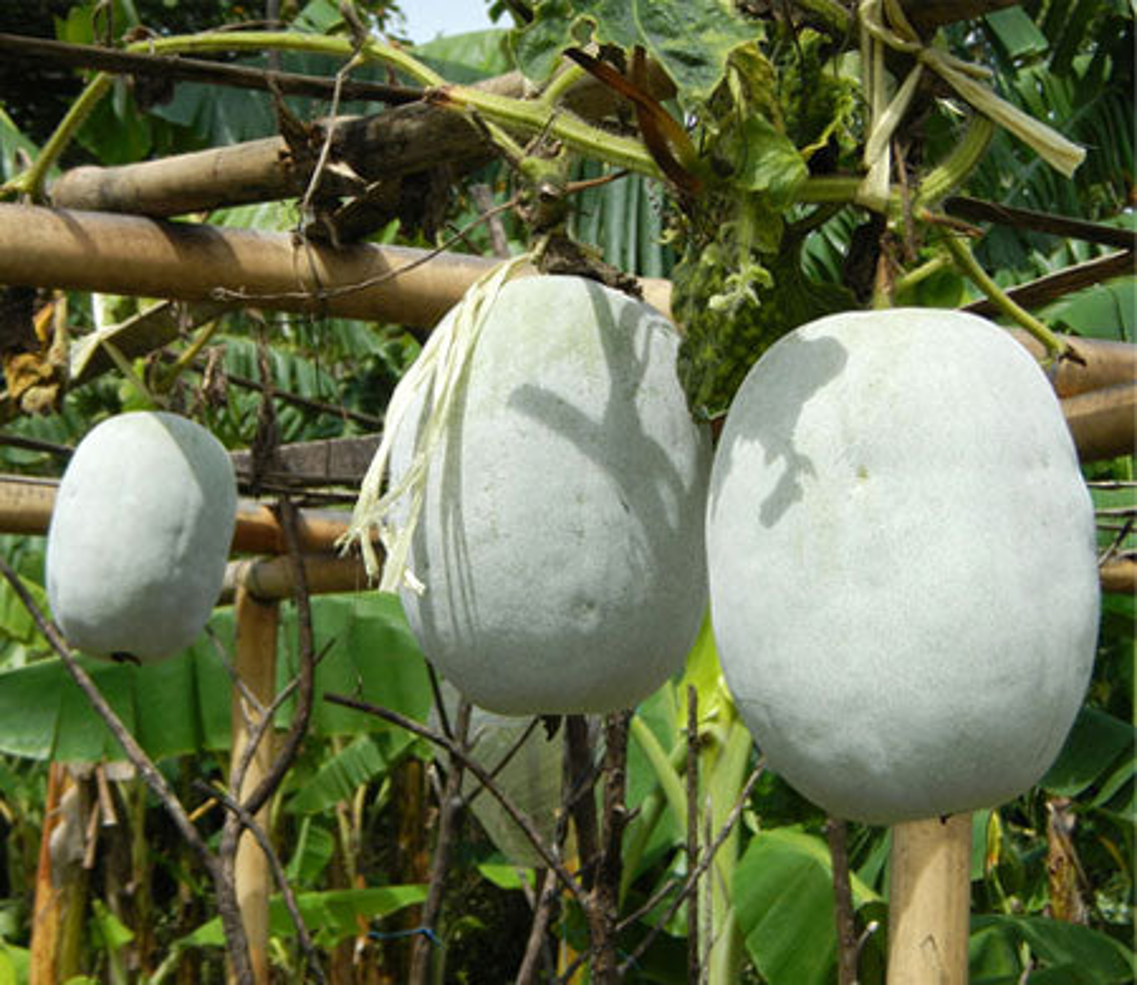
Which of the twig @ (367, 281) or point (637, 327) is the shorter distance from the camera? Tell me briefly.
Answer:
Looks like point (637, 327).
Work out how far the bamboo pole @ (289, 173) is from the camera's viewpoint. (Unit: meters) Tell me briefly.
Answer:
Roughly 1.99 metres.
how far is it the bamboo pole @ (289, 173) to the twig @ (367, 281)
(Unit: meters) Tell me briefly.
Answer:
Roughly 0.18 metres.
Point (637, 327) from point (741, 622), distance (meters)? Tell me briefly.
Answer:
roughly 0.26 metres
